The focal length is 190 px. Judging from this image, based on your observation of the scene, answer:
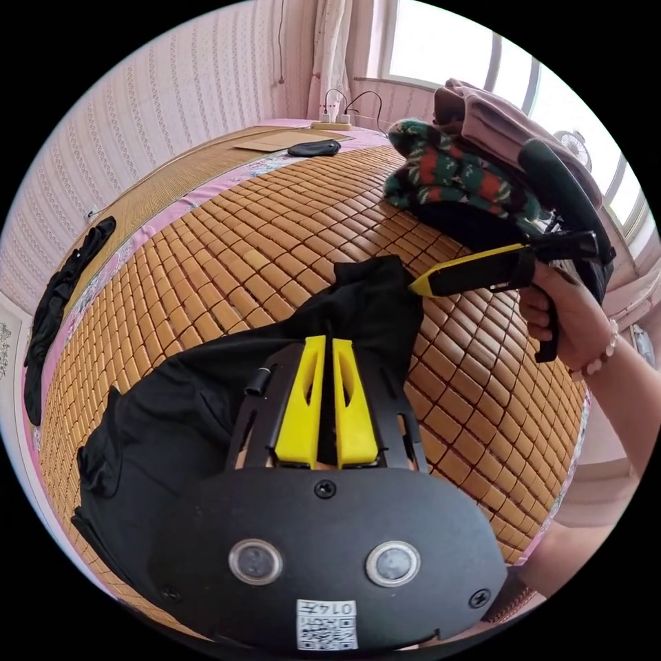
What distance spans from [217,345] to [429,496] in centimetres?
27.4

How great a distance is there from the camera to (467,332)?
269 millimetres

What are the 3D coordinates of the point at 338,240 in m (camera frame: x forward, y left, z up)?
(0.335, -0.009, 0.180)

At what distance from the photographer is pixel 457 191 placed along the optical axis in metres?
0.294

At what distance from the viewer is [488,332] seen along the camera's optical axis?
0.270 meters

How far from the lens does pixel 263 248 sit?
32.2 cm

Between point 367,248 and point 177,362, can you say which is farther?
point 367,248

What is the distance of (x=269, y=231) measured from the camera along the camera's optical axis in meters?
0.344

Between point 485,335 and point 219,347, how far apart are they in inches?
16.28

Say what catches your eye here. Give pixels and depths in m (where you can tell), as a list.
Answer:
- green-and-red knit (454,172)
- black short-sleeve shirt (206,399): 0.208 m
- raised sleeve (379,296)
- bamboo mat (275,227): 0.349 m
- pink garment (496,124)

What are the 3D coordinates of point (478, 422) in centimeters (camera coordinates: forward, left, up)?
(21.3, -20.6, -12.1)

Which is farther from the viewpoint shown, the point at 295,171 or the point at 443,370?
the point at 295,171

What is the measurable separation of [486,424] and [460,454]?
6.2 cm

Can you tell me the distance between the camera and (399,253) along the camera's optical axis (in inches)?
12.96

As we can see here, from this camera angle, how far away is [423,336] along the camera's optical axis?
0.868 feet

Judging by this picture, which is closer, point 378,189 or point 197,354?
point 197,354

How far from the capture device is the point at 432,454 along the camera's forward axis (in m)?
0.200

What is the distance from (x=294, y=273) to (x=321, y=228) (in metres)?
0.130
